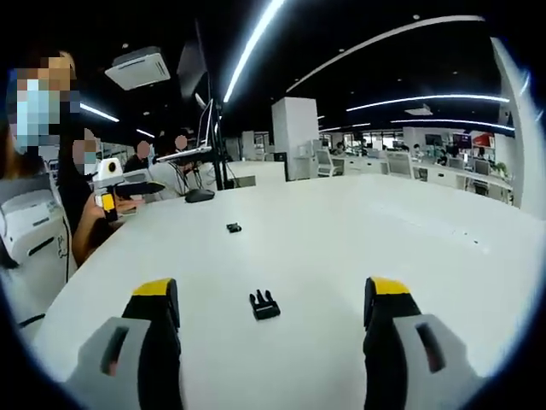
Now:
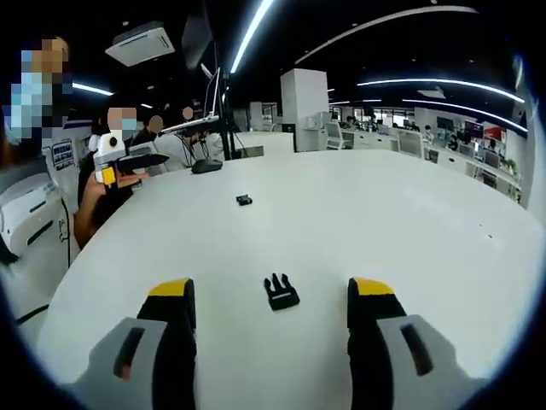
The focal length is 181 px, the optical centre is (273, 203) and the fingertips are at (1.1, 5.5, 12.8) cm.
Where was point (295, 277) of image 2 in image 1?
[278, 293]
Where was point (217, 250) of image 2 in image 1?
[208, 272]
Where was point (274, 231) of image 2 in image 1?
[261, 255]
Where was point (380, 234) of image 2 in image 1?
[363, 253]
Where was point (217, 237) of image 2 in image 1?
[208, 260]
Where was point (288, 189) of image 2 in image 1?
[277, 217]
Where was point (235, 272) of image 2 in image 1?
[224, 290]
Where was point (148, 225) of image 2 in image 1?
[144, 249]
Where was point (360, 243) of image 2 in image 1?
[344, 262]
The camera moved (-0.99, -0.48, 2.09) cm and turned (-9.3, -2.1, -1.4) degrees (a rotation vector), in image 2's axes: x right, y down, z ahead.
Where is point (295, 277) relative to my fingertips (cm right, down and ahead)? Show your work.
Match in image 1: (278, 293)
Lens distortion: too large to triangulate
Depth by eye ≈ 14.3 cm
Right of the camera ≈ 1.9 cm
Down from the camera ≈ 6.2 cm
Offset = (right, down, depth) - fingertips = (1.9, 6.2, 14.3) - (1.1, 5.5, 12.8) = (0.8, 0.7, 1.5) cm
Between the fingers? no
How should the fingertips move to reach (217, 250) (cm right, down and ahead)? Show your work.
Match in image 1: (208, 272)
Lens distortion: too large to triangulate
Depth by eye ≈ 18.1 cm
Right of the camera ≈ -6.0 cm
Down from the camera ≈ 5.0 cm
Offset = (right, down, depth) - fingertips = (-6.0, 5.0, 18.1) - (1.1, 5.5, 12.8) = (-7.1, -0.5, 5.3) cm
Between the fingers? no
